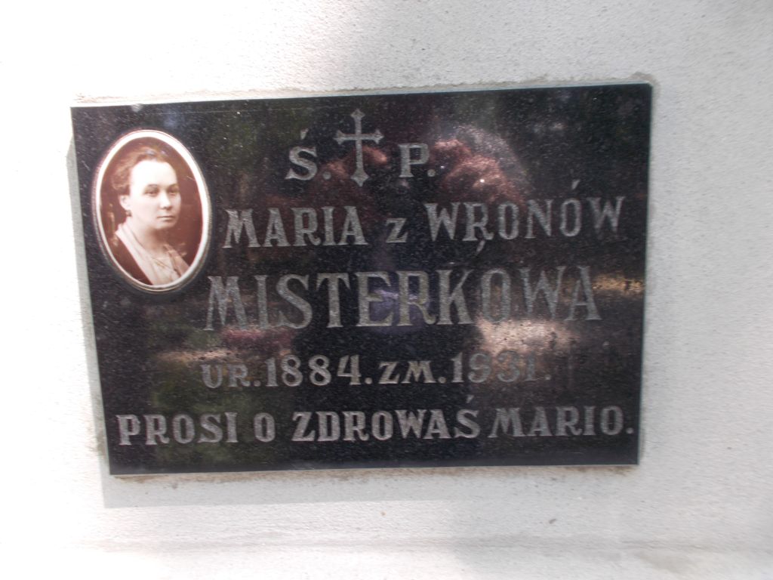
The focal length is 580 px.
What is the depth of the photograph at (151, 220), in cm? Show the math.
Endpoints: (151, 129), (151, 292)
Physical span ≈ 13.1 cm
Apparent span = 292 − 129 = 163 px
Distance = focal length × physical span ÷ apparent span = 580 × 13.1 ÷ 163 = 46.6 cm
